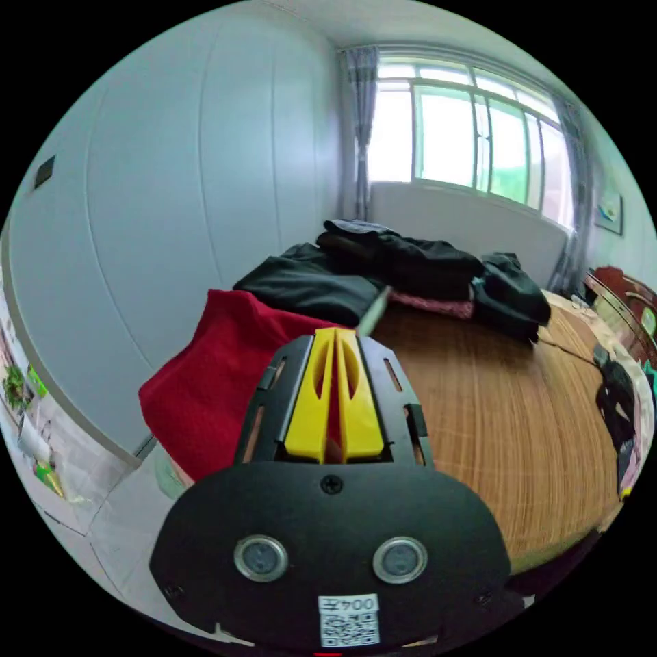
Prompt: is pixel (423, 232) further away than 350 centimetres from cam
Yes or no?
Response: No.

